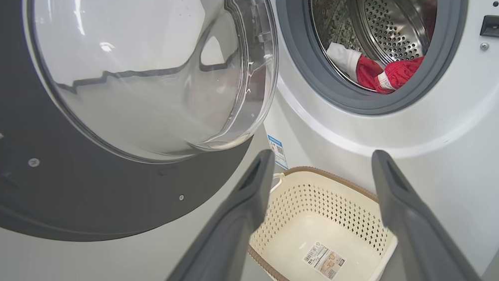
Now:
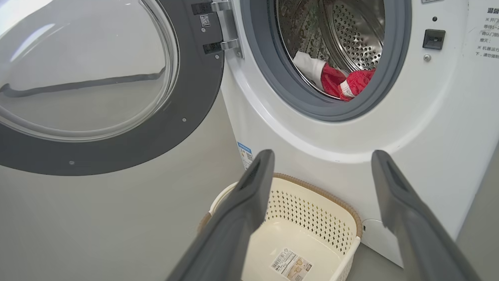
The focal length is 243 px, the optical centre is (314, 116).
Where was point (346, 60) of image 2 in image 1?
[378, 51]
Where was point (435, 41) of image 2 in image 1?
[494, 28]
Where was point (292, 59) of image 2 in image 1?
[325, 51]
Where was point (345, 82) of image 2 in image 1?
[383, 74]
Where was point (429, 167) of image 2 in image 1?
[480, 164]
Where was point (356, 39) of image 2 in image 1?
[389, 29]
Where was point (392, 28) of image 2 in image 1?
[445, 15]
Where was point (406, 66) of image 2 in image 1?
[459, 56]
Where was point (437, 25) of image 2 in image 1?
[498, 10]
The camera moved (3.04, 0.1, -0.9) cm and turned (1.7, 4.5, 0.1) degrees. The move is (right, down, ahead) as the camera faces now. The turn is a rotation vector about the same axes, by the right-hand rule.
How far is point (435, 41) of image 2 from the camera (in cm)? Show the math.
Match in image 1: (494, 28)
Lens distortion: too large to triangulate
Depth ≈ 27.3 cm
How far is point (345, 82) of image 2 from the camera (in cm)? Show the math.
Match in image 1: (383, 74)
Lens distortion: small
With the camera's turn undone = (383, 74) rotated by (-1.7, -4.5, -0.1) degrees = (362, 82)
Disparity in x = 362 - 345 = 17 px
Pixels from centre = 362 - 314 = 48 px
Depth = (focal length × move right - pixels from centre × move ahead) / disparity = (243 × 3.04 - 48 × (-0.9)) / 17 = (738.72 - (-43.2)) / 17 = 781.92 / 17 = 46.0 cm
